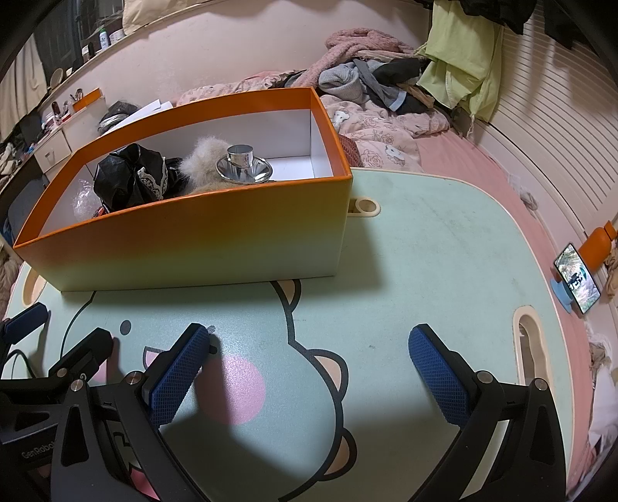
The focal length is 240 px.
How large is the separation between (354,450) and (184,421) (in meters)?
0.08

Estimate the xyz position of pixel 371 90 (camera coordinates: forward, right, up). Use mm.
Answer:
(609, 207, 542)

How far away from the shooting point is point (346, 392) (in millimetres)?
96

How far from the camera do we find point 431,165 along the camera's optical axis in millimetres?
521

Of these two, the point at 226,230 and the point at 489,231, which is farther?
the point at 489,231

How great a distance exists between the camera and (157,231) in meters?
0.09

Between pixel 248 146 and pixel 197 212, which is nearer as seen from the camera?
pixel 197 212

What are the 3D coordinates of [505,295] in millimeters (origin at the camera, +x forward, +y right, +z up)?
(120, 135, -25)

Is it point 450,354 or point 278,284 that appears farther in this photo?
point 278,284

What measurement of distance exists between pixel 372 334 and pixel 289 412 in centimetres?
5.6

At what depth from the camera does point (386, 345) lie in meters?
0.11

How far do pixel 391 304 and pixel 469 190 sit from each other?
0.16 metres

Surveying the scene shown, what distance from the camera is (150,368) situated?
68 mm

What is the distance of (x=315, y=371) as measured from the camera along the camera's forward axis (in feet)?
0.34

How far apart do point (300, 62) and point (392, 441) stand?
4.288 ft

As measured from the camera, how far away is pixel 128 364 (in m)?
0.10

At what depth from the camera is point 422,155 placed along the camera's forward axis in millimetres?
548
